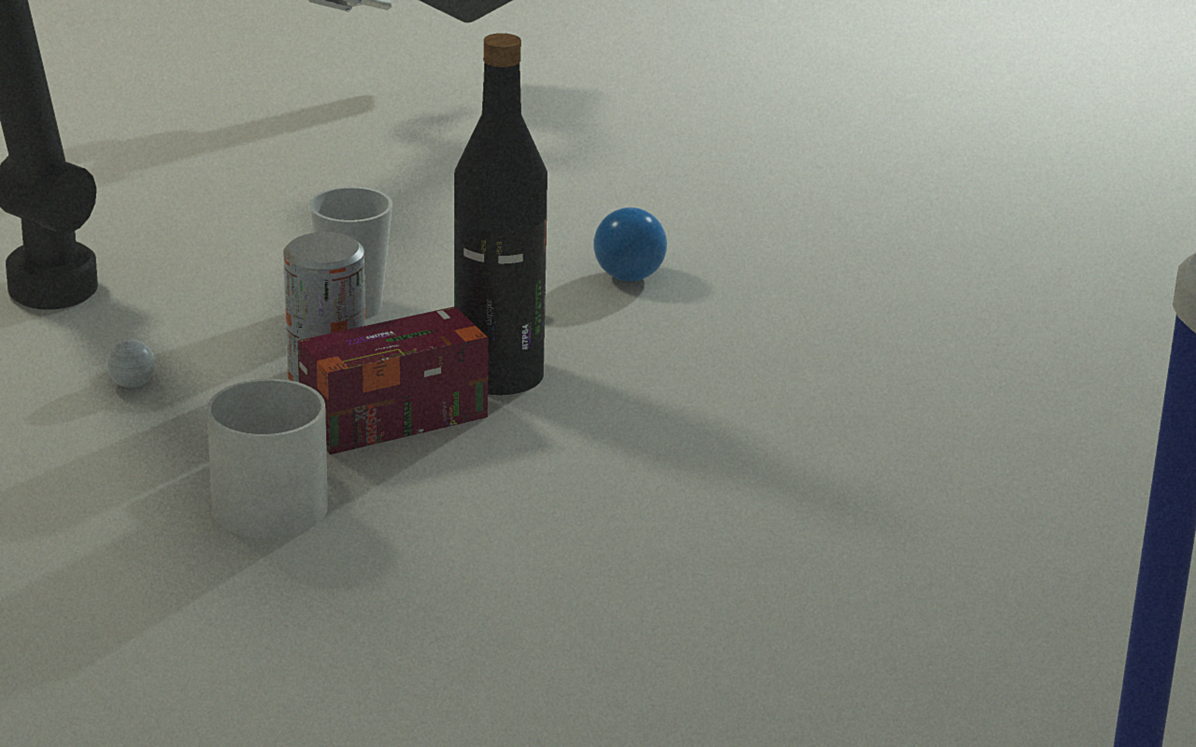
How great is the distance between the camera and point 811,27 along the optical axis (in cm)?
300.1

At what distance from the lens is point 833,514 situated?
6.841ft

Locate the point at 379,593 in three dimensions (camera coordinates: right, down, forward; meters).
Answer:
(-0.160, 0.161, 1.971)

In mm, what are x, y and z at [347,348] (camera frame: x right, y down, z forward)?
(-200, -20, 2145)

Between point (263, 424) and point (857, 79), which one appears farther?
point (857, 79)

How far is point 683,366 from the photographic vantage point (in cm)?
229.2

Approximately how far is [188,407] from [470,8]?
0.719 meters

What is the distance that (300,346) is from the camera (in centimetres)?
215.3

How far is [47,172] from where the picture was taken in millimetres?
2303

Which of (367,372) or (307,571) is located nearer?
(307,571)

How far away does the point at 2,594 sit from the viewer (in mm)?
1957

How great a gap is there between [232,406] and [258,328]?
279mm

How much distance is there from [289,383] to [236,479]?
0.309ft

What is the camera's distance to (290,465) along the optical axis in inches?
79.09

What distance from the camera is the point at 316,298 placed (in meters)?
2.185

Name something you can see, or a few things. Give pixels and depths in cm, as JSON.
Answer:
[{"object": "mug", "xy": [267, 458], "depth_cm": 200.0}, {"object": "bottle", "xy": [503, 227], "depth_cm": 216.5}]

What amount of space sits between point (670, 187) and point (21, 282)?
64.2 centimetres

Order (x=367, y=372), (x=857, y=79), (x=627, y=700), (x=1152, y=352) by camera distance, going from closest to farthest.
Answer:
(x=627, y=700) → (x=367, y=372) → (x=1152, y=352) → (x=857, y=79)
